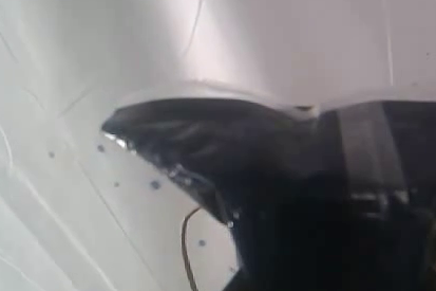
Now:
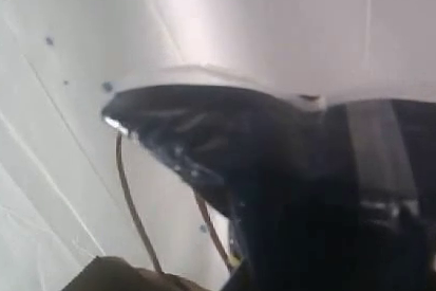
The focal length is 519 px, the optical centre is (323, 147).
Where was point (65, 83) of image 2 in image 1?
[117, 185]
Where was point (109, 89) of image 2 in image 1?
[156, 186]
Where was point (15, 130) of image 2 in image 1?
[72, 235]
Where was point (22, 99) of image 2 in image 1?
[78, 205]
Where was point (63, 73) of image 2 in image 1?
[114, 177]
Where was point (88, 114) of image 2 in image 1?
[138, 212]
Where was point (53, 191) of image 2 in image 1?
[109, 290]
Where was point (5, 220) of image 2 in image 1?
out of view
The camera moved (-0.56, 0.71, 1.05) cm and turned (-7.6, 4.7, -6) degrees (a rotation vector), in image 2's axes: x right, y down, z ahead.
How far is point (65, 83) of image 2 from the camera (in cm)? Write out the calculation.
Same point in image 1: (117, 185)
Lens distortion: small
Corrected for the turn = (117, 185) rotated by (7.6, -4.7, 6) degrees = (66, 91)
Parallax in y = 91 − 83 = 8 px, too small to triangulate
Depth by eye ≈ 50.7 cm
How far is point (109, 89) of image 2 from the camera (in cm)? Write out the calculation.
Same point in image 1: (156, 186)
Lens distortion: small
Corrected for the turn = (156, 186) rotated by (7.6, -4.7, 6) degrees = (108, 97)
Parallax in y = 97 − 89 = 8 px, too small to triangulate
Depth by eye ≈ 50.2 cm
